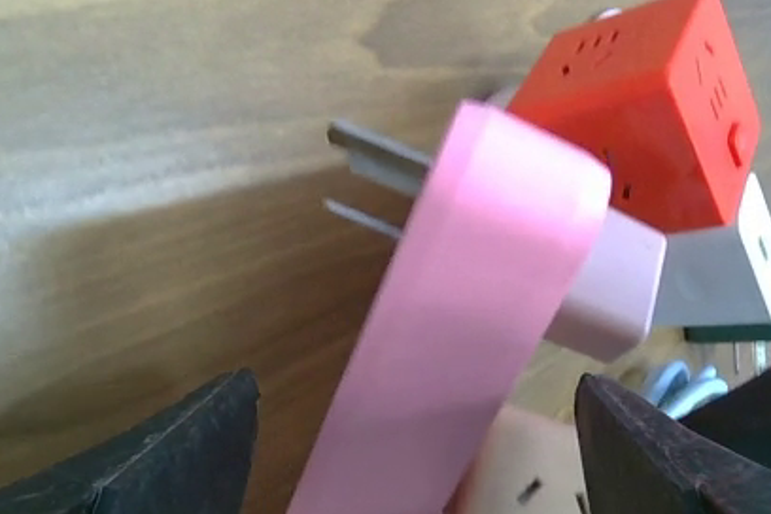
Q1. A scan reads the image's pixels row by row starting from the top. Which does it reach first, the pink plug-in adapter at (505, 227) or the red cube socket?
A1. The red cube socket

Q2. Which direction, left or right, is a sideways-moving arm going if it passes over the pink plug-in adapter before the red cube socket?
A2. Right

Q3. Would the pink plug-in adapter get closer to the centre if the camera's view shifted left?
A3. No

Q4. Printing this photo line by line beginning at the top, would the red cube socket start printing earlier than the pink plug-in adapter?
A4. Yes

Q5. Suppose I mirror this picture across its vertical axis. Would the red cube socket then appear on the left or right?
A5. Left

